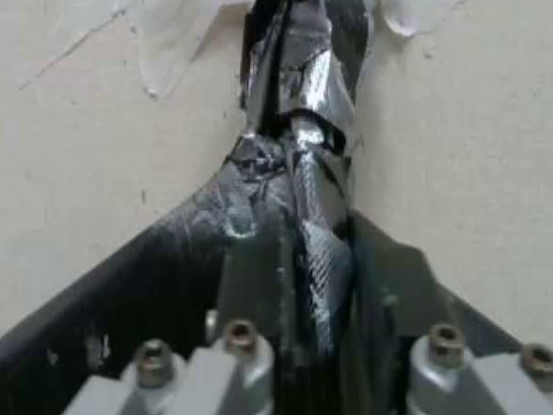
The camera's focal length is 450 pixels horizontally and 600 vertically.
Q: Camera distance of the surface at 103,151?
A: roughly 188mm
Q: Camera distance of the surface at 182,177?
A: roughly 181mm
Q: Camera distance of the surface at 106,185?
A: roughly 189mm
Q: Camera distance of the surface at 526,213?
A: roughly 153mm
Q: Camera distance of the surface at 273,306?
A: roughly 94mm
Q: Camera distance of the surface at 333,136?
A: roughly 132mm
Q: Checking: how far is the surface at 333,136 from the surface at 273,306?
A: roughly 52mm
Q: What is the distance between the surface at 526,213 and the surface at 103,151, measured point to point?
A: roughly 163mm
